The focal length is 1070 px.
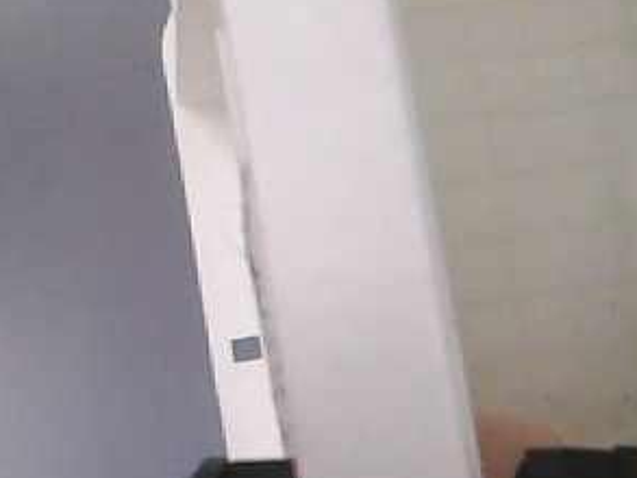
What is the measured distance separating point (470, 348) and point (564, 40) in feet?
0.330

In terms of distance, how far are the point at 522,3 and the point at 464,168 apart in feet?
0.179

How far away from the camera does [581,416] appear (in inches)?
12.59

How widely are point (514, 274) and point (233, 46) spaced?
0.243m

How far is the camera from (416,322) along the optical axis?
89 mm

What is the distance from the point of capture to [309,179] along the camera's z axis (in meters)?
0.092

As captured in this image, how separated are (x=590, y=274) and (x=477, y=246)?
1.43 inches

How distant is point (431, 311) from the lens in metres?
0.089

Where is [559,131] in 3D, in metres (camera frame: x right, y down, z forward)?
(0.075, -0.034, 0.328)

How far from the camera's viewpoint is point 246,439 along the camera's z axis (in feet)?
1.327

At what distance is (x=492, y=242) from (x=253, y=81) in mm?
241

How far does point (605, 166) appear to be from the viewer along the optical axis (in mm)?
328

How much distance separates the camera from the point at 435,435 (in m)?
0.087

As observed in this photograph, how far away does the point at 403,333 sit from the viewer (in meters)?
0.089

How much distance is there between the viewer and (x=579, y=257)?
0.325m

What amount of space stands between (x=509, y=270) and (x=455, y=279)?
0.056ft

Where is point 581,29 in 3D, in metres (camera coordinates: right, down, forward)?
(0.082, -0.066, 0.331)

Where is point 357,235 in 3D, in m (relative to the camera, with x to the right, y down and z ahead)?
(0.003, 0.000, 0.091)
